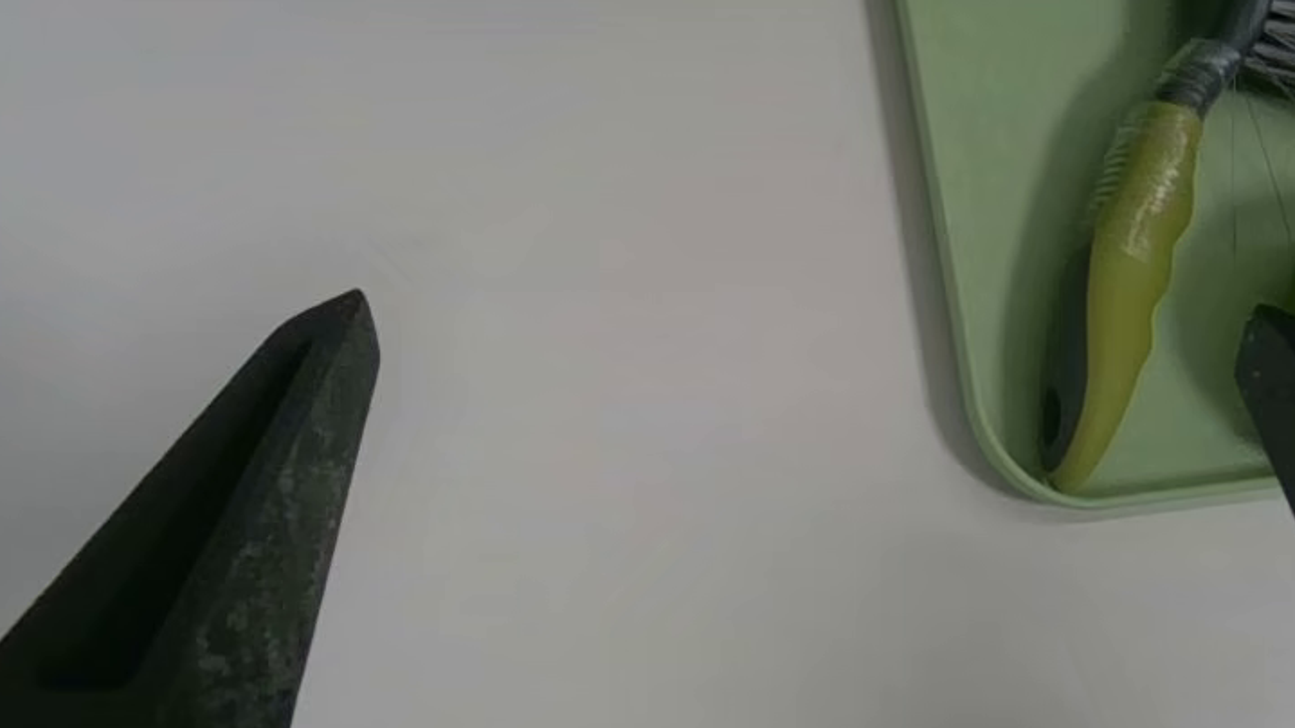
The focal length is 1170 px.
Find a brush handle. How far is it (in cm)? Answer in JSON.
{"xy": [1103, 339], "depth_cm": 31.9}
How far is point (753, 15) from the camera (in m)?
0.353
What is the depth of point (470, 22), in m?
0.334
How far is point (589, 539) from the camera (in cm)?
30.8
